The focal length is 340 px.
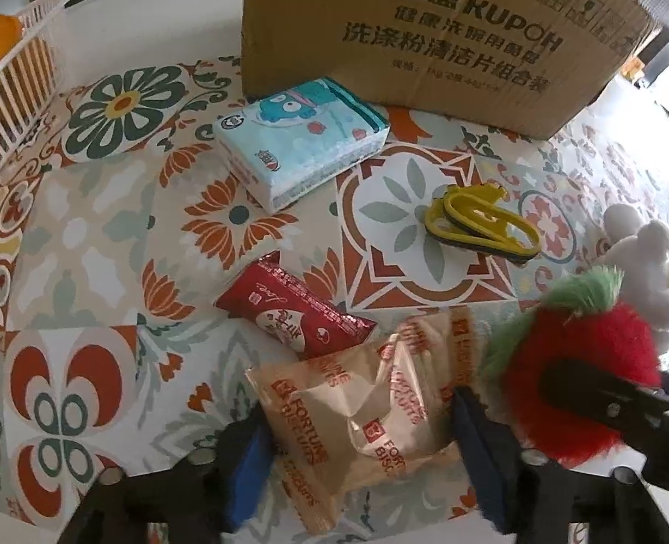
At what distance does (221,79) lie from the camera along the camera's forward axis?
0.19 metres

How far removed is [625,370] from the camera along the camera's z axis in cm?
8.2

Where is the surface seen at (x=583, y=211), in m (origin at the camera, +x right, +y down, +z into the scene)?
(0.187, -0.052, 0.201)

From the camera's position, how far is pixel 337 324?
12.3cm

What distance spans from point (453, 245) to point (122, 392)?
0.17 m

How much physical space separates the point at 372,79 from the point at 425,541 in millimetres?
242

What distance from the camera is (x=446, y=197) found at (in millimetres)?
155

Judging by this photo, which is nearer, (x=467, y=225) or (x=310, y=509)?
(x=310, y=509)

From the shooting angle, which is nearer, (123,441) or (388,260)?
(123,441)

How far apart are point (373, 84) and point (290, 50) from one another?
0.06 m

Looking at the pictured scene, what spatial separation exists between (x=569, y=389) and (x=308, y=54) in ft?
0.65

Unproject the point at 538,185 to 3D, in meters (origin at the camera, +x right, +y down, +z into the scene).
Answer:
(0.141, -0.065, 0.199)

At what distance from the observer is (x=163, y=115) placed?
17.3 cm

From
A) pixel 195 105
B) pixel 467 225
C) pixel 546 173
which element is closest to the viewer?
pixel 467 225

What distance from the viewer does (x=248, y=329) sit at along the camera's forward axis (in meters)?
0.13

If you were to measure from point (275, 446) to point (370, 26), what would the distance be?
0.19 meters

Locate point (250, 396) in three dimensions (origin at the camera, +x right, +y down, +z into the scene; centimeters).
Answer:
(-3.4, 4.8, 12.4)

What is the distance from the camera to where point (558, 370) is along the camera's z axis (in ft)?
0.32

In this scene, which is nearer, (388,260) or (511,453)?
(511,453)

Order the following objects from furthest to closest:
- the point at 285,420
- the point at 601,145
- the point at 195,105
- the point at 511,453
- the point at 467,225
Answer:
the point at 601,145 > the point at 195,105 > the point at 467,225 > the point at 285,420 > the point at 511,453

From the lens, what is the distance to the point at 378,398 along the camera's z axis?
0.313ft

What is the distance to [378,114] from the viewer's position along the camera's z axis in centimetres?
15.6

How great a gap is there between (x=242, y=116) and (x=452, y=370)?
141mm
